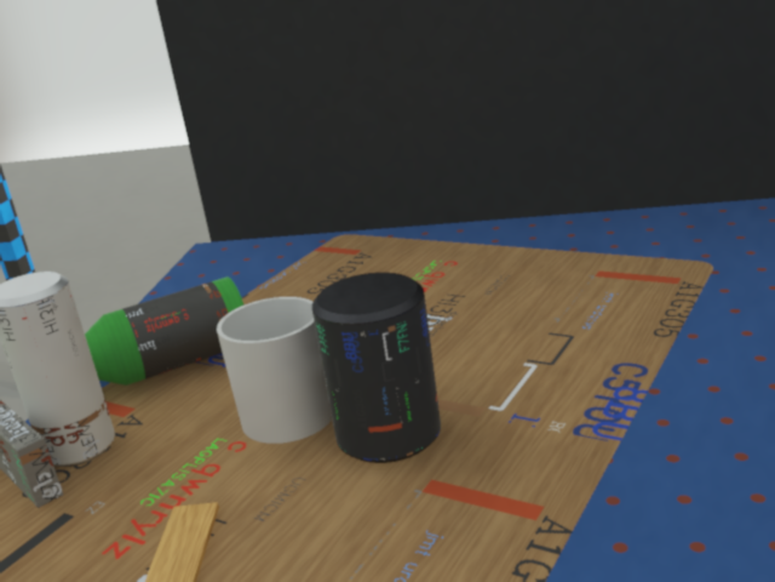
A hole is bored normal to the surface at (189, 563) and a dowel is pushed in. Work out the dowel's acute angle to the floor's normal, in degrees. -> About 0 degrees
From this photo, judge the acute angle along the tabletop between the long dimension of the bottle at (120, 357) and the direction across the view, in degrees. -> About 28 degrees
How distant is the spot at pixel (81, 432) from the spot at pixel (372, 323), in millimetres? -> About 238 mm
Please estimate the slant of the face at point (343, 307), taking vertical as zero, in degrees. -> About 90 degrees
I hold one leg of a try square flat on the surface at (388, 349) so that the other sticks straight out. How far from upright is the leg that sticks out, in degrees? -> About 90 degrees
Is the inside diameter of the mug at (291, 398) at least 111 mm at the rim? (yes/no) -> No
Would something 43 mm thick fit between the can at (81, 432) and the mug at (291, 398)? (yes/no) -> Yes
